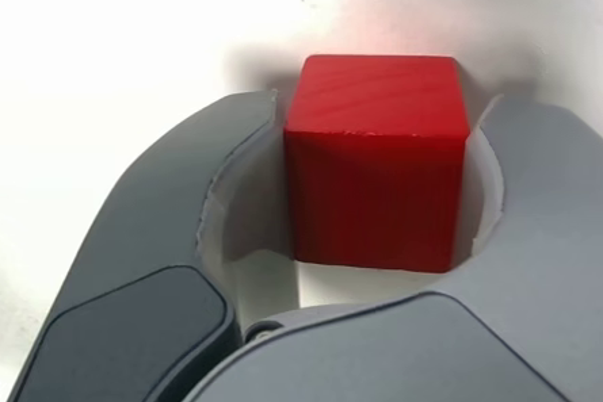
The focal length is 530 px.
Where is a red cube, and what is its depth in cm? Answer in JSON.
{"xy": [373, 159], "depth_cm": 11.2}
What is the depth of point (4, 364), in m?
0.284
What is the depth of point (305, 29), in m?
0.144
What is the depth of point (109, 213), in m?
0.087
